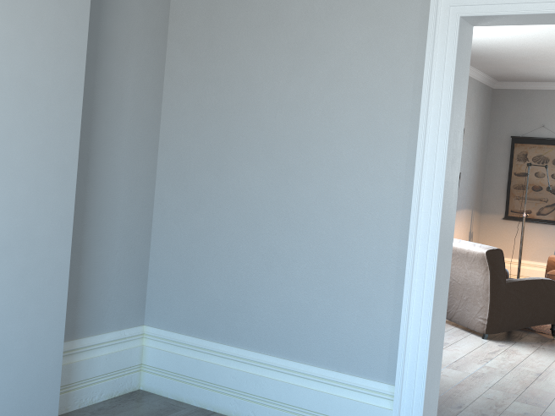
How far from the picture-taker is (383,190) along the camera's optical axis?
3.59 m

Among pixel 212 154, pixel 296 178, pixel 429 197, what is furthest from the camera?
pixel 212 154

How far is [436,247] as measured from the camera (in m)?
3.45

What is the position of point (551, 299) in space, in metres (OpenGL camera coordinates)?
(2.39, -0.80, -6.73)

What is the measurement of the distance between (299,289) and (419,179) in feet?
2.75

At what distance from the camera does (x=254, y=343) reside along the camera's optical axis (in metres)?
3.94

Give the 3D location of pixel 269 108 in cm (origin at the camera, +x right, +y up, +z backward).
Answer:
(-4, 52, -389)

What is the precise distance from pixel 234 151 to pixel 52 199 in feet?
3.67

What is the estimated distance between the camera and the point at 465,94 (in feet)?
11.8

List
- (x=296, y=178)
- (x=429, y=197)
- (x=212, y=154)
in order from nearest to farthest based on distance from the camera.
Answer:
(x=429, y=197)
(x=296, y=178)
(x=212, y=154)

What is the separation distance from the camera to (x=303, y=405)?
375cm

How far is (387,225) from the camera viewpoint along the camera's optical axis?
11.7ft

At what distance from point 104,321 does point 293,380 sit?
3.48 feet

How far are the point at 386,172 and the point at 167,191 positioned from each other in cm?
131

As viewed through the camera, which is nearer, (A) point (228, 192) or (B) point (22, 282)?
(B) point (22, 282)

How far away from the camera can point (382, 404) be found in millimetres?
3564

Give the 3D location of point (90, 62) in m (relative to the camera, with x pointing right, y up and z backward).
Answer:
(-0.94, 0.73, -3.70)

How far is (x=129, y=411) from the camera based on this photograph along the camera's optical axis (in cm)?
388

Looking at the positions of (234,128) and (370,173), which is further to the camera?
(234,128)

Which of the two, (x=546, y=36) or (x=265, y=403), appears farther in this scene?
(x=546, y=36)

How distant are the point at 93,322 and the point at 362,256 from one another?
1455mm

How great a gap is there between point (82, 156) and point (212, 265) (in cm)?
92

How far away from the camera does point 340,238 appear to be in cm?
370
